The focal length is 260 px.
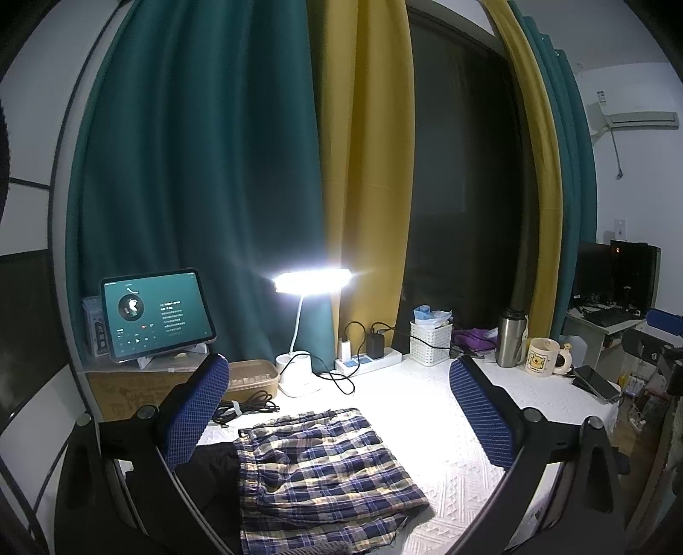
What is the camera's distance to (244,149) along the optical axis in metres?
0.488

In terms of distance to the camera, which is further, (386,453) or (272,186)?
(272,186)

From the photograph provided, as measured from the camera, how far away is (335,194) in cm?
51.1

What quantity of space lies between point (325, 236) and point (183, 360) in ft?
1.236

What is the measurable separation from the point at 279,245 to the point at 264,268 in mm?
63

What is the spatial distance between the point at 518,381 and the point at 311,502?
580 mm

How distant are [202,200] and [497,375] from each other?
84.2 centimetres

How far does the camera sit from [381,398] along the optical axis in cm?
55.7

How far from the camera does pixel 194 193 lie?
1.569 ft

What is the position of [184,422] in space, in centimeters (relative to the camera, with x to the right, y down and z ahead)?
(-5.4, 4.9, 7.0)

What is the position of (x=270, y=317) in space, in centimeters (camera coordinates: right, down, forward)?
(-16.4, 8.1, 59.6)

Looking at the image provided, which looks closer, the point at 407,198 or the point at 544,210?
the point at 407,198

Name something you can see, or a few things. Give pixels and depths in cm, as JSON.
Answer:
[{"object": "lit desk lamp", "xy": [314, 280], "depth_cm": 47.5}, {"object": "tablet", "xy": [156, 312], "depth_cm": 43.7}, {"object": "plaid pants", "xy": [316, 470], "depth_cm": 30.9}, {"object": "black garment", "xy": [209, 465], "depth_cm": 29.7}]

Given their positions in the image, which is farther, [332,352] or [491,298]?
[491,298]

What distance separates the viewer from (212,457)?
0.316 metres

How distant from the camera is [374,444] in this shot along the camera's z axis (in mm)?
373

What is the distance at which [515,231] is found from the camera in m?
0.868

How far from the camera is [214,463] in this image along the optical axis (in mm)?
305
